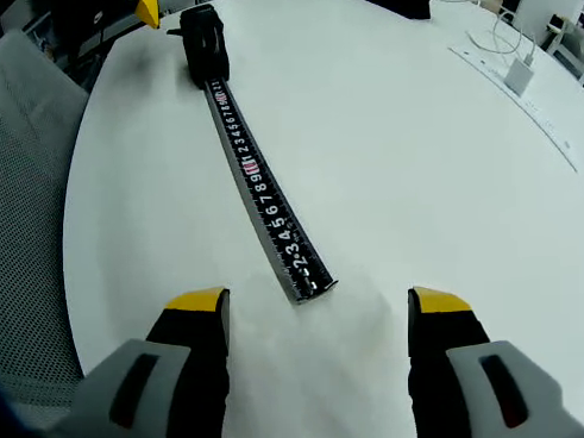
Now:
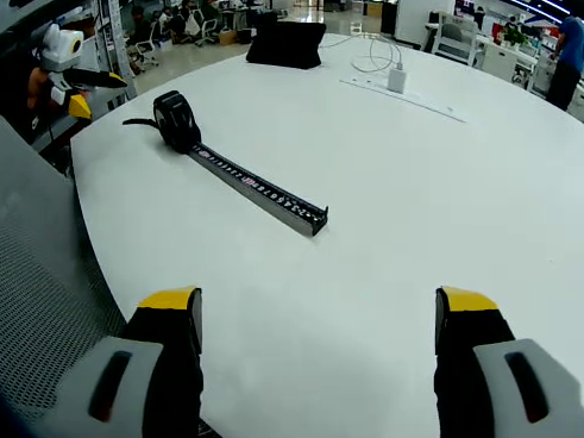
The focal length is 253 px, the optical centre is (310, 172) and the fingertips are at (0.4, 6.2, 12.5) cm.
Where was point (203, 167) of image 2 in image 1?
[216, 114]
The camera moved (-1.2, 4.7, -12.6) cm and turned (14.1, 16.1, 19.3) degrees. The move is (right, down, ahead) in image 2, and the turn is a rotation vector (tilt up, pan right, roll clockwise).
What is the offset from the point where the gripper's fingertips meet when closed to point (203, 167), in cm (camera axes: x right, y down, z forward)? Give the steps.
Match in image 1: (216, 114)
Lens distortion: small
Without the rotation = (216, 114) rotated by (-14.1, -16.1, -19.3) degrees = (120, 225)
Disparity in x = 120 - 203 = -83 px
Pixels from centre = 120 - 310 = -190 px
Depth = (focal length × move right - pixels from centre × move ahead) / disparity = (253 × (-1.2) - (-190) × (-12.6)) / (-83) = (-303.6 - 2394) / (-83) = -2697.6 / (-83) = 32.5 cm
Right of the camera ≈ -14.5 cm
Down from the camera ≈ -0.8 cm
From the fingertips = (right, down, depth) - fingertips = (-14.5, -0.8, 32.5) - (0.4, 6.2, 12.5) = (-14.9, -7.0, 20.0) cm
Between the fingers? no
